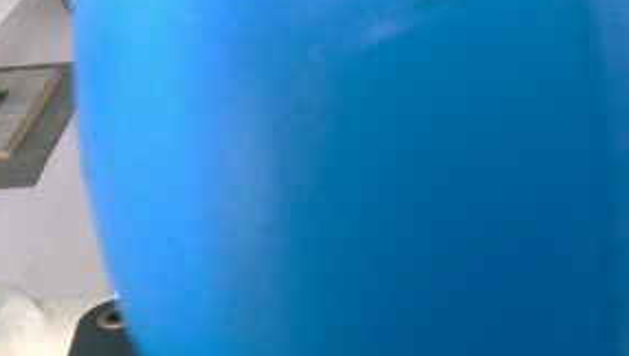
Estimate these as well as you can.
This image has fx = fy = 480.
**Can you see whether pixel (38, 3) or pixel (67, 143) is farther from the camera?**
Pixel (38, 3)

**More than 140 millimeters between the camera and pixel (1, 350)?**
Yes

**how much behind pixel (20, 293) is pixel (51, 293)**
605 millimeters

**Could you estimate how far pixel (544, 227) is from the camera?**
44 millimeters

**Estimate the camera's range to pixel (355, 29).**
46 millimeters

